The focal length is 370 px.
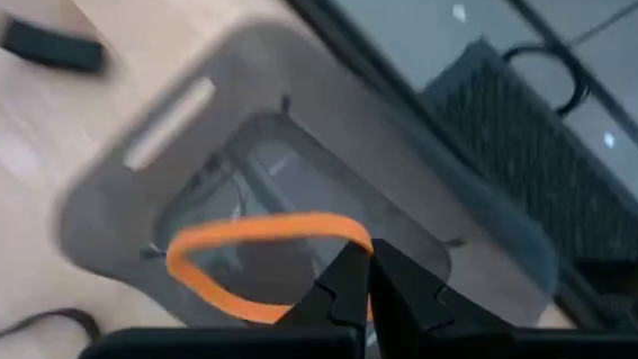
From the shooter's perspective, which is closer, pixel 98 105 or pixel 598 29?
pixel 98 105

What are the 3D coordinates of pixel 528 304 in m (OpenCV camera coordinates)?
(0.145, 0.087, 0.243)

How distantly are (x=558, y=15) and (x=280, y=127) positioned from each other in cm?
156.0

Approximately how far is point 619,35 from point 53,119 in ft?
6.003

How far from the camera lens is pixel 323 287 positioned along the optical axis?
0.072 metres

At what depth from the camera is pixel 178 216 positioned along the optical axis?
0.739 ft

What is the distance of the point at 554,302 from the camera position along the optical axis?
24.9cm

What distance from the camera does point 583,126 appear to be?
1275mm

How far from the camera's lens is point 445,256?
0.239 m

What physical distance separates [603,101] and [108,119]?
1.615 metres

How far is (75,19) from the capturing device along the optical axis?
0.242 meters

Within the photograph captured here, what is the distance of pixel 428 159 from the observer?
25.0cm

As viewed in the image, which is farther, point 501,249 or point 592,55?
point 592,55

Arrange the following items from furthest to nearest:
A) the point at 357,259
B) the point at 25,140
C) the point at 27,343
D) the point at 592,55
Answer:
the point at 592,55 → the point at 25,140 → the point at 27,343 → the point at 357,259

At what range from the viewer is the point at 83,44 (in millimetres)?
224

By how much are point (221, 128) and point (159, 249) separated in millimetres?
82

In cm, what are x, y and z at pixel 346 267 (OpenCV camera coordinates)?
(0.6, 2.0, 8.3)

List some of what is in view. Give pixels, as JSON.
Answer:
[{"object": "orange rubber band", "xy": [254, 267]}]
